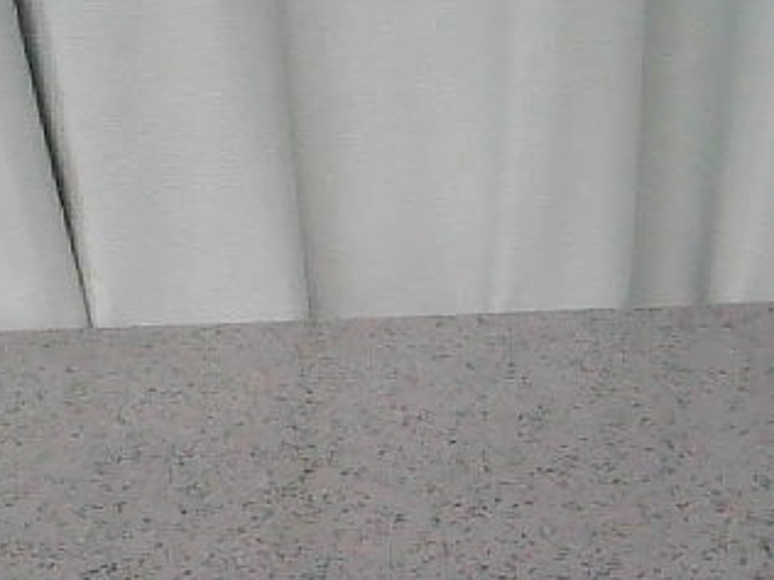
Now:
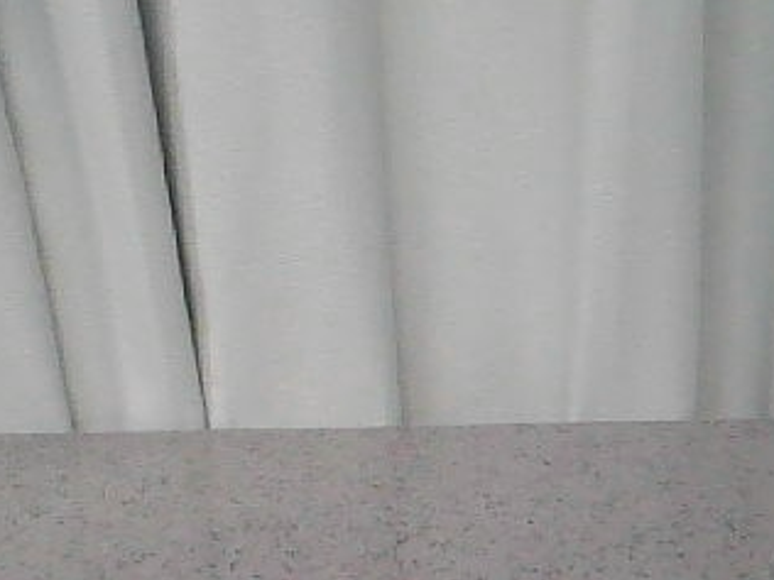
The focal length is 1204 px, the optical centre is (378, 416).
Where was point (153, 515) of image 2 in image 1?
[27, 441]
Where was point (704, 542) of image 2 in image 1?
[641, 464]
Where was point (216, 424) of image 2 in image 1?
[99, 320]
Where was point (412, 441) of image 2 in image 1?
[321, 340]
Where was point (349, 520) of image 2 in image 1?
[251, 443]
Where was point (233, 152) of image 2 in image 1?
[100, 9]
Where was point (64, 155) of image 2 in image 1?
out of view
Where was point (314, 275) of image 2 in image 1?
[204, 153]
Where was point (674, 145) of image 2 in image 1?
[617, 1]
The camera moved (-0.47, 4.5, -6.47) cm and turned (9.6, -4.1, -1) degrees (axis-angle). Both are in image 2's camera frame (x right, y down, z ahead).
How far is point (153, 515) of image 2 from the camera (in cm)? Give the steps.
Match in image 1: (27, 441)
Lens distortion: small
Corrected for the turn = (27, 441) rotated by (-9.6, 4.1, 1) degrees = (112, 638)
Shift in y = 638 - 515 = 123 px
Pixels from centre = 638 - 416 = 222 px
Depth = (focal length * move down - pixels from centre * move ahead) / shift = (1204 * 4.5 - 222 * (-6.47)) / 123 = (5418 - (-1436.34)) / 123 = 6854.34 / 123 = 55.7 cm
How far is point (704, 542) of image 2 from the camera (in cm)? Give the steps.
Match in image 1: (641, 464)
Lens distortion: small
Corrected for the turn = (641, 464) rotated by (-9.6, 4.1, 1) degrees = (737, 678)
Shift in y = 678 - 542 = 136 px
Pixels from centre = 678 - 416 = 262 px
Depth = (focal length * move down - pixels from centre * move ahead) / shift = (1204 * 4.5 - 262 * (-6.47)) / 136 = (5418 - (-1695.14)) / 136 = 7113.14 / 136 = 52.3 cm
